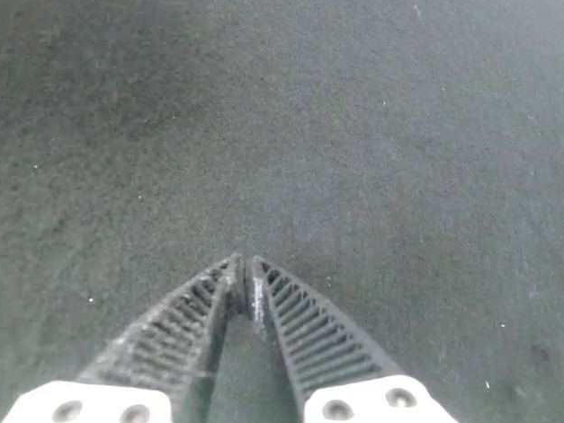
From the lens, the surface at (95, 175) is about 17.1 cm away.
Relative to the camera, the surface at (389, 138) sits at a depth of 22.3 cm.
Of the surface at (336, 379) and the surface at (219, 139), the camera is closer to the surface at (336, 379).
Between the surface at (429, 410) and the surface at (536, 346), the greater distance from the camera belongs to the surface at (536, 346).
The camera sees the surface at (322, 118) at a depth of 21.6 cm.
